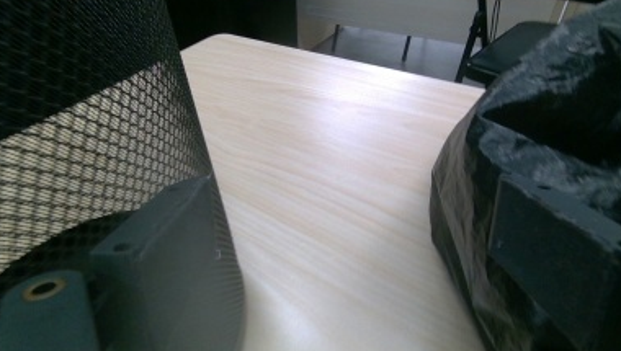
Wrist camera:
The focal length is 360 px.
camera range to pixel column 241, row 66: 51.8 cm
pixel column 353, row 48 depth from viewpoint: 193.3 cm
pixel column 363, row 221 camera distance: 28.8 cm
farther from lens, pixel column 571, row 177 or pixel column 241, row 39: Pixel column 241, row 39
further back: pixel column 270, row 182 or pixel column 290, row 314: Pixel column 270, row 182
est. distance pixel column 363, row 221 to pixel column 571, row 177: 15.7 cm
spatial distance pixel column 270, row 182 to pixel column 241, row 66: 25.6 cm
